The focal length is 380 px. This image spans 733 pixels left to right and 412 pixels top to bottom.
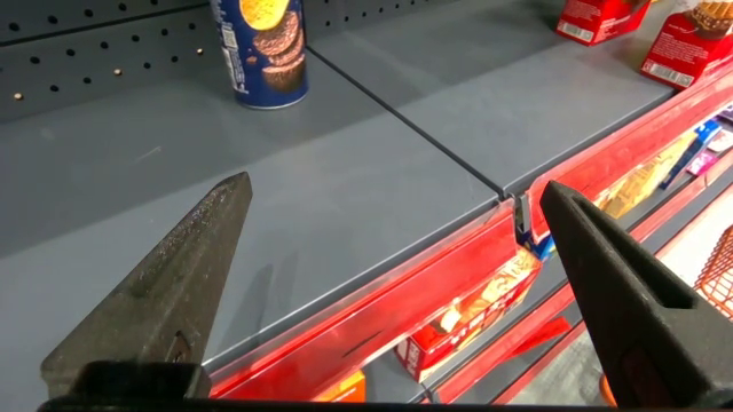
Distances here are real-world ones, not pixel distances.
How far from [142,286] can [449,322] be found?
1.559ft

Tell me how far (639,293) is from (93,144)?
32.3 centimetres

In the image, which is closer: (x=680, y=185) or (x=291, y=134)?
(x=291, y=134)

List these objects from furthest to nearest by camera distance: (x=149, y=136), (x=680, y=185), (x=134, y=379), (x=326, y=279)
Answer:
1. (x=680, y=185)
2. (x=149, y=136)
3. (x=326, y=279)
4. (x=134, y=379)

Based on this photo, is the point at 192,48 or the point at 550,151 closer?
the point at 550,151

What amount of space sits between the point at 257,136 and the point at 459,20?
0.304 metres

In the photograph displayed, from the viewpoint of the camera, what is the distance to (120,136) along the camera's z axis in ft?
0.906

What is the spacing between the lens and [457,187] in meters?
0.255

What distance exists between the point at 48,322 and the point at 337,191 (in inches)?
6.45

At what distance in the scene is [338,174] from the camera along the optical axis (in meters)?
0.258

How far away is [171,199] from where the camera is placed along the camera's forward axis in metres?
0.236

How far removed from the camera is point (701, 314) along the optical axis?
76 millimetres

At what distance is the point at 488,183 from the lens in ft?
0.859

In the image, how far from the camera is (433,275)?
21.9 centimetres

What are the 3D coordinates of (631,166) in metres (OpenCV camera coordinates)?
(0.228, -0.035, 0.322)

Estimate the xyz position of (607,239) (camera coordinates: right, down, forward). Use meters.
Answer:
(0.061, 0.008, 0.095)

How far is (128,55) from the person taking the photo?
12.95 inches

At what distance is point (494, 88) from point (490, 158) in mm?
104

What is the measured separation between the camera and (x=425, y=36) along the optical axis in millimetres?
409

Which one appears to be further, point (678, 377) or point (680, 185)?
point (680, 185)

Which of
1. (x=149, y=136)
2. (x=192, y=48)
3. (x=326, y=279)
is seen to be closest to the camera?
(x=326, y=279)

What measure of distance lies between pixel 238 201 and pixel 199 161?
0.166 meters

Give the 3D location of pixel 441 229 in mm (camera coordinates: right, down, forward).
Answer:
(46, 13, 230)
